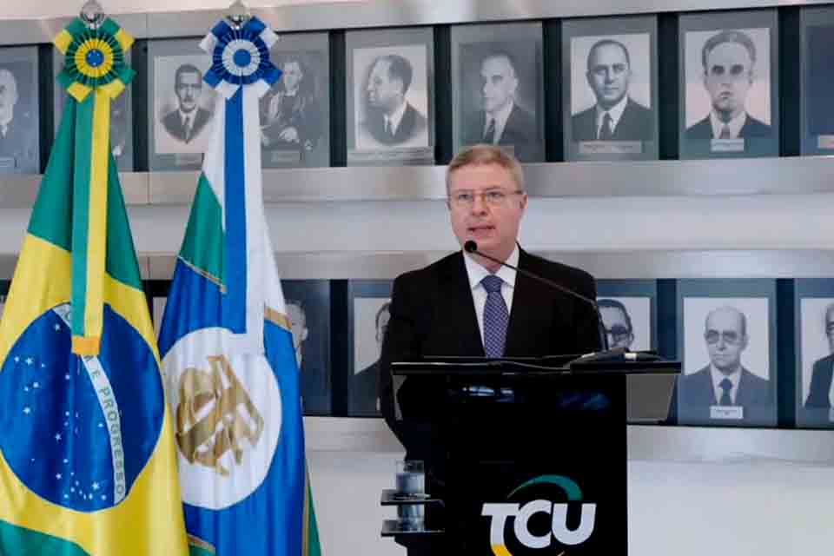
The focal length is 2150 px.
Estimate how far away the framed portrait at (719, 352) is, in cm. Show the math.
Opposite edges: (724, 278), (724, 426)
Actual span ~ 38.8 cm
Apparent span = 426 - 278 = 148 px
Distance = focal length * actual span / apparent span = 2150 * 38.8 / 148 = 563.6 cm
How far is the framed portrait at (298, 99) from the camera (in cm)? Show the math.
Opposite edges: (295, 33), (294, 167)
Actual span ~ 37.6 cm
Apparent span = sqrt((295 - 294)**2 + (167 - 33)**2) = 134 px
Distance = focal length * actual span / apparent span = 2150 * 37.6 / 134 = 603.3 cm
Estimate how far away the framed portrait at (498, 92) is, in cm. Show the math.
Opposite edges: (521, 22), (523, 162)
Actual span ~ 37.9 cm
Apparent span = sqrt((523 - 521)**2 + (162 - 22)**2) = 140 px
Distance = focal length * actual span / apparent span = 2150 * 37.9 / 140 = 582.0 cm
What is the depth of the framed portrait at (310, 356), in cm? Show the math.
Opposite edges: (305, 280), (313, 415)
Actual span ~ 38.3 cm
Apparent span = sqrt((313 - 305)**2 + (415 - 280)**2) = 135 px
Distance = focal length * actual span / apparent span = 2150 * 38.3 / 135 = 610.0 cm
